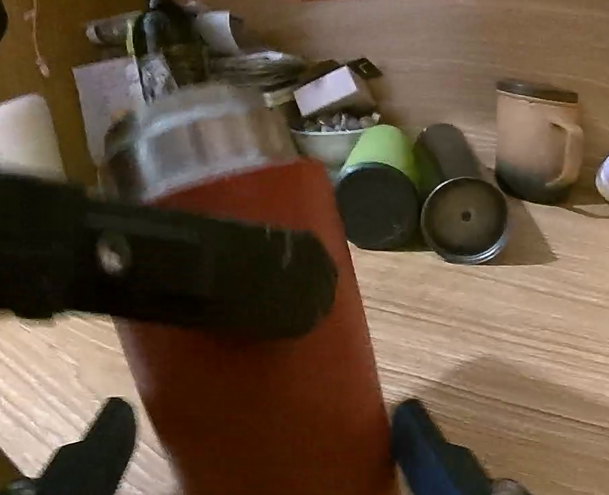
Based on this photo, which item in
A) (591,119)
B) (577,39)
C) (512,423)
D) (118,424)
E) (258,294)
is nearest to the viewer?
(258,294)

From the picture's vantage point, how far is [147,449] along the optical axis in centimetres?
15.4

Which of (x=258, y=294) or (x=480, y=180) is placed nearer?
(x=258, y=294)

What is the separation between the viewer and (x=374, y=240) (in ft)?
0.987

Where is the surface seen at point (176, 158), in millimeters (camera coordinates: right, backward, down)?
(-26, -84, -19)

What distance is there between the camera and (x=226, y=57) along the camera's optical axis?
0.449m

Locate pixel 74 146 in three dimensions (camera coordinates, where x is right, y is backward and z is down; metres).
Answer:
(-0.311, -0.506, -0.149)

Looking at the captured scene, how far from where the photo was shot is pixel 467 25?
405 millimetres

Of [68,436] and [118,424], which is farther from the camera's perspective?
[68,436]

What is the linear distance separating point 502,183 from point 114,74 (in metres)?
0.467

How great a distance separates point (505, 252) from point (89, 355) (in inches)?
11.57

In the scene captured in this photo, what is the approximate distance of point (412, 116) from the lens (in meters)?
0.488

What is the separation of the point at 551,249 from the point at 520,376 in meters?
0.158

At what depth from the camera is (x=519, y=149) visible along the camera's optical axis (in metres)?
0.362

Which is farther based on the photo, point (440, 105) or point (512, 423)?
point (440, 105)

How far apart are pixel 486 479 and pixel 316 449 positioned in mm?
40

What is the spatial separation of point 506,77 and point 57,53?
0.552m

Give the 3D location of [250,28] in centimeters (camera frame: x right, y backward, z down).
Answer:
(-6.6, -52.6, -30.9)

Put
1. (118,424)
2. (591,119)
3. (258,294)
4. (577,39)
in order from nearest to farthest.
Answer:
(258,294) < (118,424) < (577,39) < (591,119)

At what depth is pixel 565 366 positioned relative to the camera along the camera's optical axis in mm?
182

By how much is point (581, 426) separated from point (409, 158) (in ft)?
0.776

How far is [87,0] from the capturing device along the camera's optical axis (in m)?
0.462

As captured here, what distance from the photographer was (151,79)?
39.0cm
